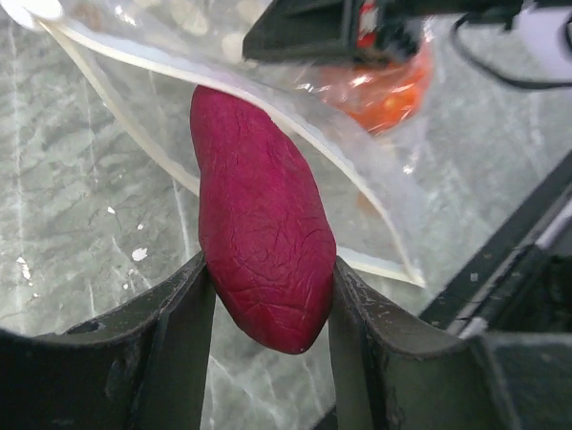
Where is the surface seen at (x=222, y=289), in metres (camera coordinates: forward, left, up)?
(0.123, 0.021, -0.024)

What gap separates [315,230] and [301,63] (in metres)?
0.139

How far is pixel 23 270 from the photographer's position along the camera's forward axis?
18.0 centimetres

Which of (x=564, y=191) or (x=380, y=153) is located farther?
(x=564, y=191)

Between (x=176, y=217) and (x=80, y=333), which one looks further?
(x=176, y=217)

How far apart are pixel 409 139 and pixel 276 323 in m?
0.248

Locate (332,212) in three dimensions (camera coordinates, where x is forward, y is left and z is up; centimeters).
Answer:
(26.1, -3.3, 0.2)

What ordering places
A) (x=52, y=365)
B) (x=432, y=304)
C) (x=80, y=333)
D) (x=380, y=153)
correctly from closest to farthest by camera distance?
(x=52, y=365), (x=80, y=333), (x=432, y=304), (x=380, y=153)

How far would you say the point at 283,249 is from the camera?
12.1 cm

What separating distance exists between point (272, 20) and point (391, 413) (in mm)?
220

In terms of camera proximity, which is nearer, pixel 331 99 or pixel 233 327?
pixel 233 327

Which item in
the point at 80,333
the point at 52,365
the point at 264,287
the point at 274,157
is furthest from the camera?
the point at 274,157

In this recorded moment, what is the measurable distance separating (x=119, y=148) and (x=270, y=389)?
162mm

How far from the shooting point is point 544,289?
0.304m

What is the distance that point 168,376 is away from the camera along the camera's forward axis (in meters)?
0.085

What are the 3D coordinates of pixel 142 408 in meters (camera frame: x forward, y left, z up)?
(0.071, 0.028, -0.037)

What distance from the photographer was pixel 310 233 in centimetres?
12.9

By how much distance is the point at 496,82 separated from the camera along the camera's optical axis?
1.309 feet

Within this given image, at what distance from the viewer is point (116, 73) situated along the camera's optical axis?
230 mm

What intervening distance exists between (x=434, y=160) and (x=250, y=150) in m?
0.230

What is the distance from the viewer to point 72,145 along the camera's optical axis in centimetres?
20.8

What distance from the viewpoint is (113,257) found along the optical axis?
197mm

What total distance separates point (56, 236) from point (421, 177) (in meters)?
0.260
